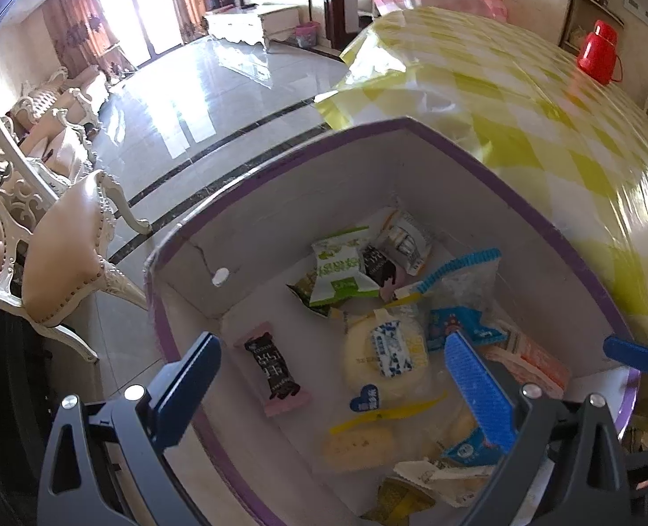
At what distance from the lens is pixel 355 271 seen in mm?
217

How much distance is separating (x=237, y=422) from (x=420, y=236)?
0.755ft

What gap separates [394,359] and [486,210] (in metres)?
0.144

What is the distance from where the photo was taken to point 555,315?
0.175 m

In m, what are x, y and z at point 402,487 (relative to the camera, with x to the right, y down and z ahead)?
(0.061, 0.181, 0.156)

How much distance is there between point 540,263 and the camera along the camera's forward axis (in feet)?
0.564

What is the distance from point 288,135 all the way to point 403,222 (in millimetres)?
1396

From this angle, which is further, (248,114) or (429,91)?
(248,114)

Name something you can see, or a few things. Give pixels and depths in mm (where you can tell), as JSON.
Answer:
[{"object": "purple-rimmed white box", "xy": [490, 213], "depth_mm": 196}, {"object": "glossy floor", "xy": [193, 99], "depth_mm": 1850}, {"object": "yellow-and-white checked cloth", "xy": [557, 113]}, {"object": "red flask", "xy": [599, 57]}, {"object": "green-and-white packet", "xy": [339, 270], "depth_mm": 222}, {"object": "round yellow bun", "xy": [384, 356], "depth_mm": 174}]

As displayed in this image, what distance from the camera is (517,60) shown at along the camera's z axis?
0.307 meters

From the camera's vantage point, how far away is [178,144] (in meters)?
1.530

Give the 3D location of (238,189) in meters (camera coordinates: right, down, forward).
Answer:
(-0.061, -0.052, 0.184)

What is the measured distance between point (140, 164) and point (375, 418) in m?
2.008

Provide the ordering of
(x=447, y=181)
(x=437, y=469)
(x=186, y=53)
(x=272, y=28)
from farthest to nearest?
(x=186, y=53), (x=272, y=28), (x=447, y=181), (x=437, y=469)

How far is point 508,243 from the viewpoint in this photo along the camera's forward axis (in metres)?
0.194

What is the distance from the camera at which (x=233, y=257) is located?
22.0cm

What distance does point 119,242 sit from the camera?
118.4 cm

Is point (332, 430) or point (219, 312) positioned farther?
point (219, 312)
